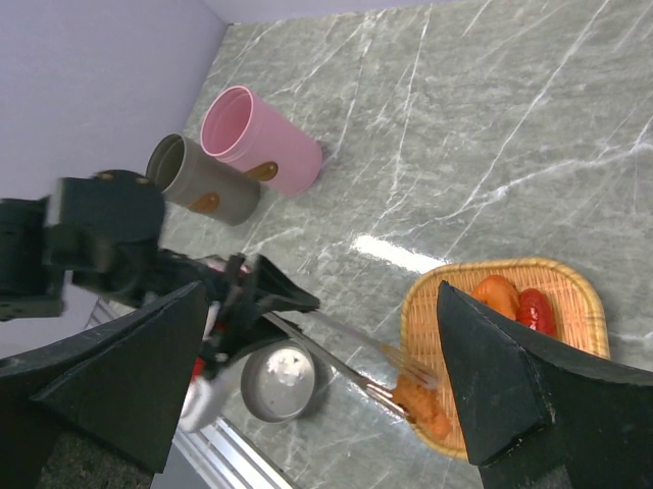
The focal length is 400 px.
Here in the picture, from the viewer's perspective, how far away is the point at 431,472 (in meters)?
0.426

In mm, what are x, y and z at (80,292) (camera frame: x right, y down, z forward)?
(-572, 114, 896)

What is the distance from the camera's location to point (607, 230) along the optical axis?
1.300 feet

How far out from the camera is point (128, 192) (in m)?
0.268

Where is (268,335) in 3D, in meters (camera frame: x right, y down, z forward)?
(-0.062, 0.089, 0.384)

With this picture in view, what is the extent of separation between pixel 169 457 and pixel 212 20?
3.033 feet

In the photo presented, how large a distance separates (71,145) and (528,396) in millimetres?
940

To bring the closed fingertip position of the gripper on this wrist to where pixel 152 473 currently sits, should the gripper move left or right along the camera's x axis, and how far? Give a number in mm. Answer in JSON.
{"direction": "left", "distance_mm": 43}

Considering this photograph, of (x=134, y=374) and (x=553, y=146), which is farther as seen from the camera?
(x=553, y=146)

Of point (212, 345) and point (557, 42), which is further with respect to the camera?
point (557, 42)

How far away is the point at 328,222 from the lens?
1.972ft

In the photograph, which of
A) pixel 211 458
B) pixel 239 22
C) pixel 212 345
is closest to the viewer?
pixel 212 345

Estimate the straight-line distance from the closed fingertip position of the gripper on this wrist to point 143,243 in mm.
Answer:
169

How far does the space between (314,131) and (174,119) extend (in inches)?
17.22

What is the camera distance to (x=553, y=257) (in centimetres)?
41.7

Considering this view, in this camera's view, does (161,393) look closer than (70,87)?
Yes

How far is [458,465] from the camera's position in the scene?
0.413 metres

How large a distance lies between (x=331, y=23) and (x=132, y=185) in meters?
0.594

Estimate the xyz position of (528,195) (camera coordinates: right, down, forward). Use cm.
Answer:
(21.8, -5.3, 44.9)

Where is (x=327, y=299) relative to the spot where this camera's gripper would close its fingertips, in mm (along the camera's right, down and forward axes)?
(-4, 61, 416)

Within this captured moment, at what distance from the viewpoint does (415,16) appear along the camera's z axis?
0.614 metres

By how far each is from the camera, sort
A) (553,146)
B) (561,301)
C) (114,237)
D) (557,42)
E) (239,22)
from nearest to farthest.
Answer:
(114,237) < (561,301) < (553,146) < (557,42) < (239,22)

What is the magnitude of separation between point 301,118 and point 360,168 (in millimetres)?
178

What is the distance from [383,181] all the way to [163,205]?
348mm

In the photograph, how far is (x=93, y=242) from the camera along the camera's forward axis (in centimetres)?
25.6

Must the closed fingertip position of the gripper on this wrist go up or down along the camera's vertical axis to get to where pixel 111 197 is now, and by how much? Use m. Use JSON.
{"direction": "up", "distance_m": 0.048}

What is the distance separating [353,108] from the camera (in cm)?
63.6
